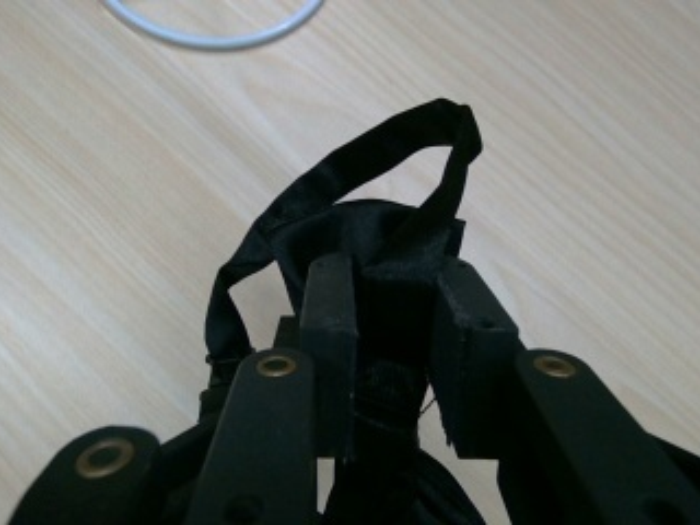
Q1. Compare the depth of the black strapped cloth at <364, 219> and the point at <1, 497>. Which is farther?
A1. The point at <1, 497>

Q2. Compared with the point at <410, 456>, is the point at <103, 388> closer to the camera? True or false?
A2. False

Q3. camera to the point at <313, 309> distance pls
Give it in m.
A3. 0.082 m

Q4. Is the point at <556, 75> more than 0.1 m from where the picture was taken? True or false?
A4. True

